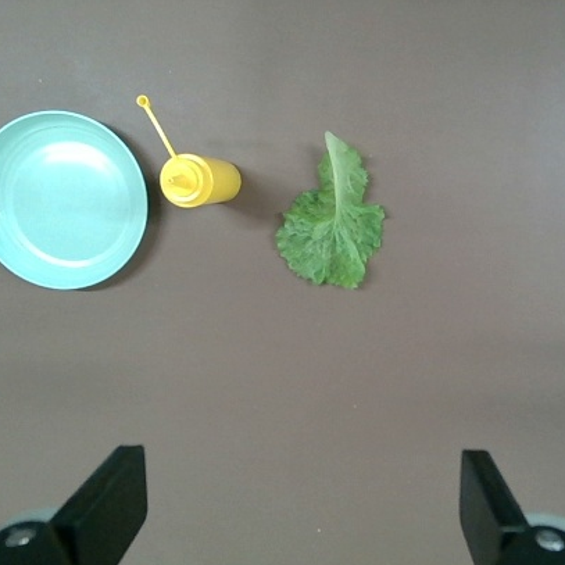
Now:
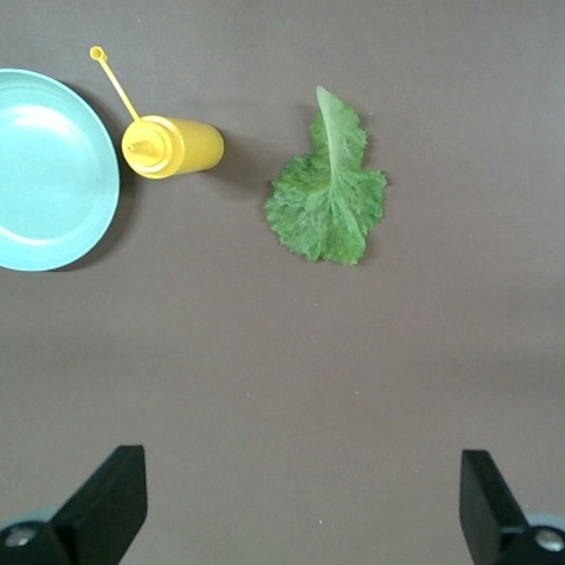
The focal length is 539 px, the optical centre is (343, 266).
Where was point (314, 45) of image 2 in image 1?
[323, 96]
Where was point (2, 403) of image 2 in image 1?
[25, 412]
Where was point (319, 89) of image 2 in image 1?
[328, 134]
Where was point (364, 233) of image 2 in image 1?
[364, 261]
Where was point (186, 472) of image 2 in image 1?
[194, 481]
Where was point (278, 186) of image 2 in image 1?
[288, 217]
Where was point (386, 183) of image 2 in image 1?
[384, 217]
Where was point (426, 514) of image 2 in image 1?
[418, 524]
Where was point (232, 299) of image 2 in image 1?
[243, 318]
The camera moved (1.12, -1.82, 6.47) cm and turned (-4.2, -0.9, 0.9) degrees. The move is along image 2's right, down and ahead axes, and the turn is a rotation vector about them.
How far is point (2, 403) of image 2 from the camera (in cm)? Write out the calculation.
Same point in image 1: (25, 412)
Lens distortion: small
With the camera's turn undone = (25, 412) rotated by (4.2, 0.9, -0.9) degrees = (44, 374)
Disparity in x = 44 − 2 = 42 px
Pixels from centre = 44 − 343 = -299 px
Depth = (focal length × move right − pixels from centre × move ahead) ÷ disparity = (539 × 1.12 − (-299) × 6.47) ÷ 42 = (603.68 − (-1934.53)) ÷ 42 = 2538.21 ÷ 42 = 60.4 cm
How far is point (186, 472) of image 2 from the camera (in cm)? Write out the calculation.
Same point in image 1: (194, 481)
Lens distortion: small
With the camera's turn undone = (194, 481) rotated by (4.2, 0.9, -0.9) degrees = (210, 438)
Disparity in y = 438 − 472 = -34 px
Pixels from centre = 438 − 266 = 172 px
Depth = (focal length × move down − pixels from centre × move ahead) ÷ disparity = (539 × (-1.82) − 172 × 6.47) ÷ (-34) = (-980.98 − 1112.84) ÷ (-34) = -2093.82 ÷ (-34) = 61.6 cm
